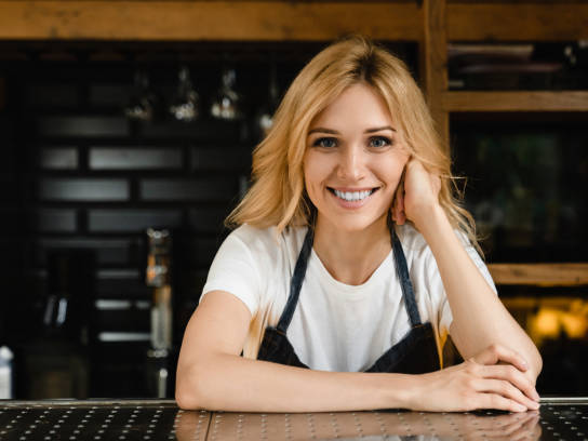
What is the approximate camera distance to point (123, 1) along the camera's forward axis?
81.0 inches

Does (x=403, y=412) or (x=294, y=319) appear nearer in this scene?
(x=403, y=412)

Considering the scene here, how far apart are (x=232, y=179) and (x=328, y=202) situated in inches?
65.3

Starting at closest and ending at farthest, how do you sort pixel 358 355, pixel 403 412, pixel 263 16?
pixel 403 412
pixel 358 355
pixel 263 16

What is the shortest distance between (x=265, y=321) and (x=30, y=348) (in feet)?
4.76

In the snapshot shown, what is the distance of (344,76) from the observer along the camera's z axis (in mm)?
1396

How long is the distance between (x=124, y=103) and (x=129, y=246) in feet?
2.07

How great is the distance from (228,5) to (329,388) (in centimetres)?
137

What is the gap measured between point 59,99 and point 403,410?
245cm

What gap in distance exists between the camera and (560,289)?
2466mm

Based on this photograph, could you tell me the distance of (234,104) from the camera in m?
2.57

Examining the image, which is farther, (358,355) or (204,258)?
(204,258)

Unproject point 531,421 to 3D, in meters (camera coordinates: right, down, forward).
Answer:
(0.35, 0.30, 1.02)

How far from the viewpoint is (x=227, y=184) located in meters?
3.06

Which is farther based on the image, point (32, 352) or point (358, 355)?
point (32, 352)

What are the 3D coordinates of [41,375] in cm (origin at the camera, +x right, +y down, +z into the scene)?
(-94, 58, 256)

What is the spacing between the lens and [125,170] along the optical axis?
10.1ft

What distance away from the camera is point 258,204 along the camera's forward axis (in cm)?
157

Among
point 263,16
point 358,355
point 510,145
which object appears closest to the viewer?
point 358,355

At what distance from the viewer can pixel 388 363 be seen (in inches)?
58.0

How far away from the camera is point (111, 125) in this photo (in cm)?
305

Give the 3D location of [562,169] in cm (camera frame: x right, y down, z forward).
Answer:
(98, -19, 250)

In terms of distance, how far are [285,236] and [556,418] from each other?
721 mm
